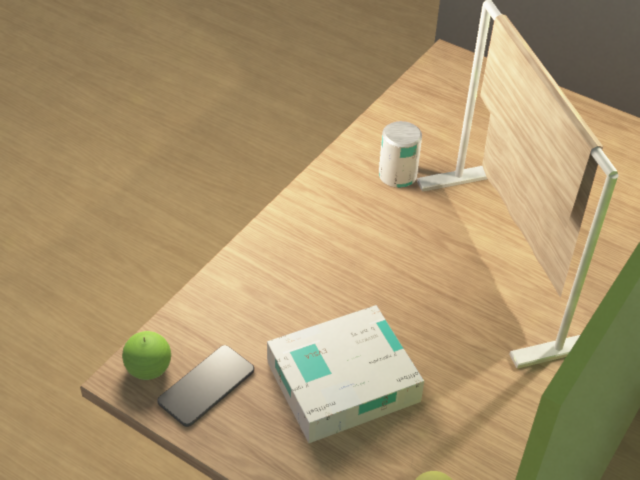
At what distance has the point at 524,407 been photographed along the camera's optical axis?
63.56 inches

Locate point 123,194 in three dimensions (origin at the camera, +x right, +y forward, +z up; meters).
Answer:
(-0.546, 2.836, 0.126)

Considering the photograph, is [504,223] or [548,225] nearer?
[548,225]

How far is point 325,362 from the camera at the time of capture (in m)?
1.595

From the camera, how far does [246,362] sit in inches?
64.99

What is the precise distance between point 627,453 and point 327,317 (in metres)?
0.952

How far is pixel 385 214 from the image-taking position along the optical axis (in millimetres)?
1907

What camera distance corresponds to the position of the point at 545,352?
167.6 centimetres

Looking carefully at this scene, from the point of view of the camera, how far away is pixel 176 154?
9.702 ft

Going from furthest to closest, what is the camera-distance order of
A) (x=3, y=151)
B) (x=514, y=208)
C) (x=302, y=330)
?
(x=3, y=151) > (x=514, y=208) > (x=302, y=330)

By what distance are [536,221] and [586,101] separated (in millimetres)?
559

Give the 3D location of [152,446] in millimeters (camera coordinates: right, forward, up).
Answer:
(-374, 2279, -461)

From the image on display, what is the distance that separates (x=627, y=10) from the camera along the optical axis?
6.532 feet

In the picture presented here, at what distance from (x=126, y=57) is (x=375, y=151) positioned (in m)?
1.499

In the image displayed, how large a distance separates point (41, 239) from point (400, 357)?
4.639ft

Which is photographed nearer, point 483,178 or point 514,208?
point 514,208

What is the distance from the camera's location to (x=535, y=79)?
1556 mm

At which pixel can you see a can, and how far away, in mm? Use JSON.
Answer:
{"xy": [400, 154], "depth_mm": 1892}
